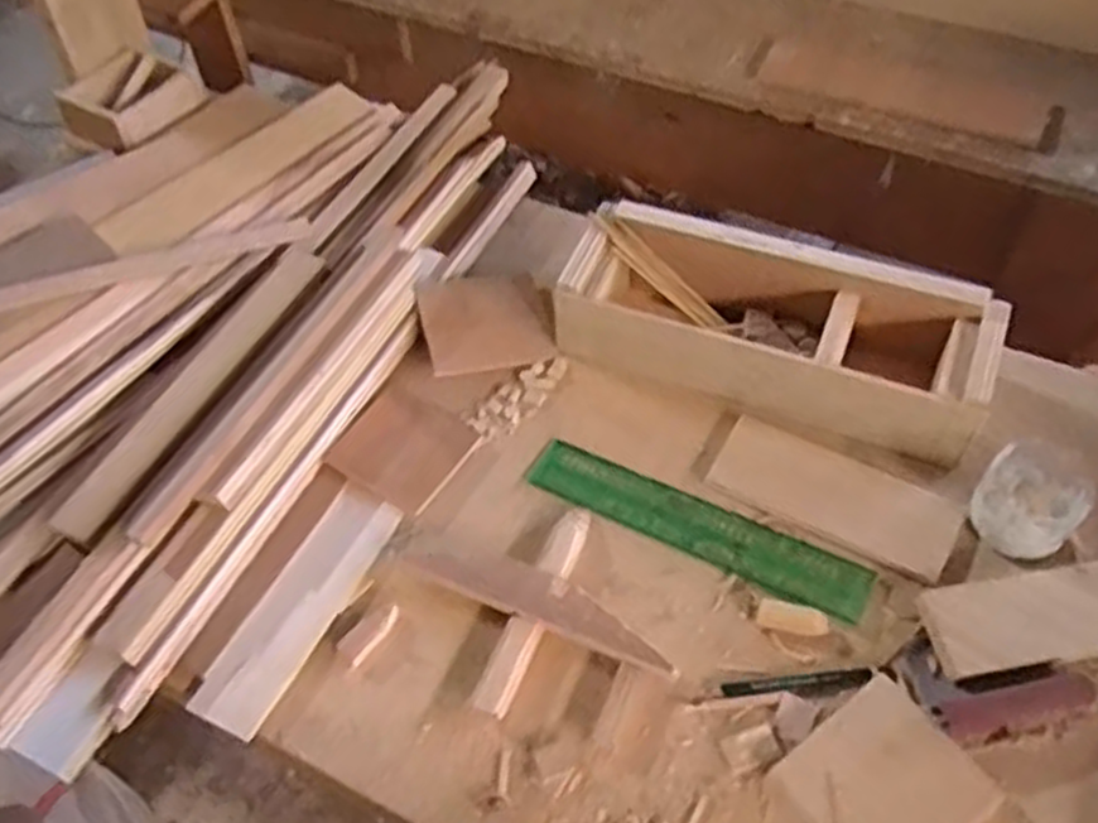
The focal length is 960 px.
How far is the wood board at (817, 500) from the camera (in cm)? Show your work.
Opposite edges: (717, 445), (954, 548)
True span ~ 18.4 cm
Span in pixels = sqrt((954 - 717)**2 + (548 - 445)**2) = 258 px
Depth = focal length * true span / span in pixels = 960 * 18.4 / 258 = 68.5 cm
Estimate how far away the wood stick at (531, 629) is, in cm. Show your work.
Opposite edges: (581, 509), (484, 712)
True span ~ 15.1 cm
Span in pixels = sqrt((581 - 484)**2 + (712 - 509)**2) = 225 px
Depth = focal length * true span / span in pixels = 960 * 15.1 / 225 = 64.4 cm
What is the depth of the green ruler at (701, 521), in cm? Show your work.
Opposite edges: (532, 463), (866, 600)
True span ~ 25.8 cm
Span in pixels = sqrt((866 - 532)**2 + (600 - 463)**2) = 361 px
Depth = focal length * true span / span in pixels = 960 * 25.8 / 361 = 68.6 cm
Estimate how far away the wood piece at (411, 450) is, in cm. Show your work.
Opposite edges: (438, 406), (368, 491)
True span ~ 8.2 cm
Span in pixels = sqrt((438 - 368)**2 + (491 - 406)**2) = 110 px
Depth = focal length * true span / span in pixels = 960 * 8.2 / 110 = 71.6 cm
